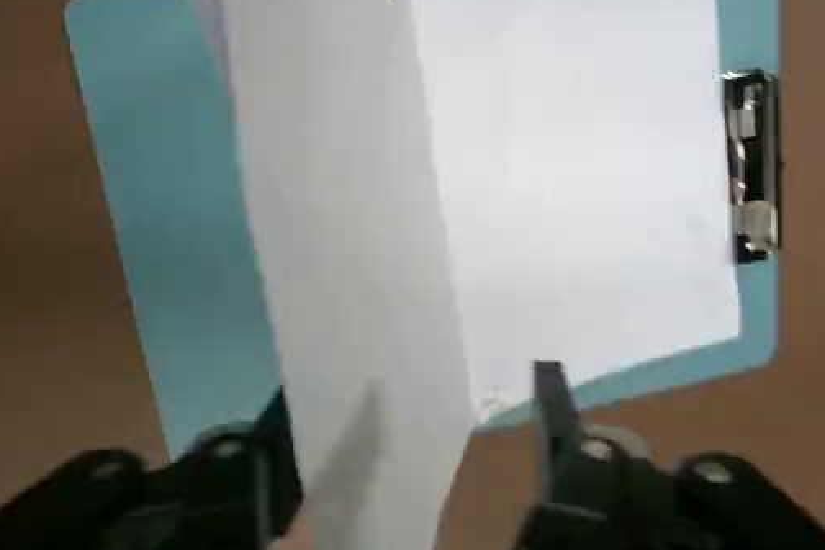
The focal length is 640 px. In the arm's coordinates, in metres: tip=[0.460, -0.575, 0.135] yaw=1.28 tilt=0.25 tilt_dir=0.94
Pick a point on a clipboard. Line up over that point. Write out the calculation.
Clipboard: pixel (167, 210)
Spot straight below the gripper: (399, 291)
Gap right in the picture ≈ -0.087 m
Gap up in the picture ≈ 0.017 m
Picture right, in the arm's axes = (cos(yaw), sin(yaw)) = (cos(1.28), sin(1.28)) = (0.287, 0.958)
Picture up, in the arm's axes = (-sin(yaw), cos(yaw)) = (-0.958, 0.287)
Move = gap right × picture right + gap up × picture up = -0.087 × (0.287, 0.958) + 0.017 × (-0.958, 0.287) = (-0.041, -0.078) m
New position = tip + move = (0.460, -0.575) + (-0.041, -0.078) = (0.419, -0.653) m
Distance to move = √((-0.041)² + (-0.078)²) = 0.088 m
Lined up before moving (within 0.02 m)? 0.088 ≥ 0.02, so no
